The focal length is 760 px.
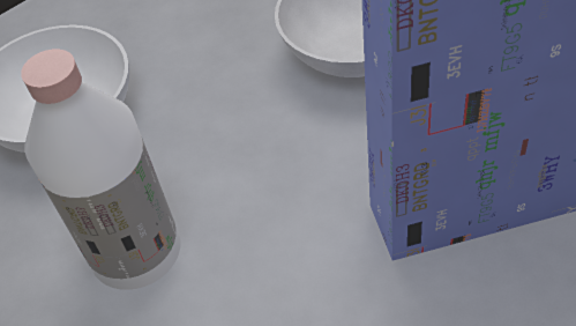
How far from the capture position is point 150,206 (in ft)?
1.630

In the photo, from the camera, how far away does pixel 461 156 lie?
46.1 cm

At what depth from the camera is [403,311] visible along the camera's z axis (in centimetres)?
50.6

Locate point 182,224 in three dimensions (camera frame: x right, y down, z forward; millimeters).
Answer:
(-79, 46, 571)

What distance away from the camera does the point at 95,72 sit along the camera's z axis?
672mm

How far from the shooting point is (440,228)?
1.688 ft

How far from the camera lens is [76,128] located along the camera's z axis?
43.4cm

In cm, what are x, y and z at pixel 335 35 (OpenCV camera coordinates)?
(4.2, -11.3, 68.2)

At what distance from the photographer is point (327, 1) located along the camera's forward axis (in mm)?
689

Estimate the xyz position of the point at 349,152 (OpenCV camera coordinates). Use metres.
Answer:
(0.048, -0.009, 0.599)

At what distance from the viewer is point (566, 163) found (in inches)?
19.43

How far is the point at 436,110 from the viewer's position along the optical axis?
1.392 feet
